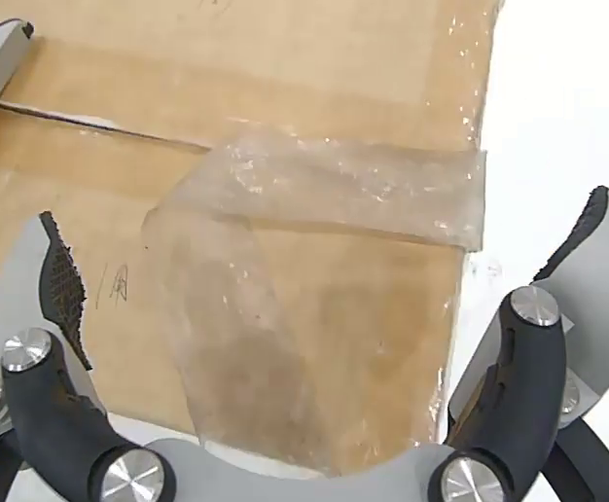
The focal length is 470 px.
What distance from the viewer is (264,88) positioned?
0.730 feet

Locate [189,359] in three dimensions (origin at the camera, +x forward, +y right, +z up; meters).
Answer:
(0.208, -0.051, -0.045)

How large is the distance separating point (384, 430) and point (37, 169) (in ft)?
0.664

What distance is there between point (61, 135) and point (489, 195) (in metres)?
0.301

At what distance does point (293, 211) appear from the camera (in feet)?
0.700

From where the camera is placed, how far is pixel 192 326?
0.210m

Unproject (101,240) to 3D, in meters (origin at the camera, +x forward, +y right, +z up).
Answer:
(0.223, -0.097, 0.005)

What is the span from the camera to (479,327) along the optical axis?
349mm

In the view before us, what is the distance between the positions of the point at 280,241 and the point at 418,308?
2.65 inches

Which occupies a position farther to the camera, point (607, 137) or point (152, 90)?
point (607, 137)

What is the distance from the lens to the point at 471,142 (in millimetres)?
207

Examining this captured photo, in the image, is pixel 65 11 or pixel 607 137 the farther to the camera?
pixel 607 137

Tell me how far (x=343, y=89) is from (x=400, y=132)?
36mm

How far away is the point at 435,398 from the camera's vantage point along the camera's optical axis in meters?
0.199

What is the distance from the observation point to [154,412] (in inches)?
8.22

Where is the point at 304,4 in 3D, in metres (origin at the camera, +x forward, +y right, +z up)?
(0.229, -0.004, 0.129)

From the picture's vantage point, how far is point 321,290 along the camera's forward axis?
0.210m

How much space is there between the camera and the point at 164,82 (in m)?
0.228

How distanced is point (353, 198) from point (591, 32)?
0.348m

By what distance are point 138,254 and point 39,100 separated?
0.100 m

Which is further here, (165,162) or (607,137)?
(607,137)
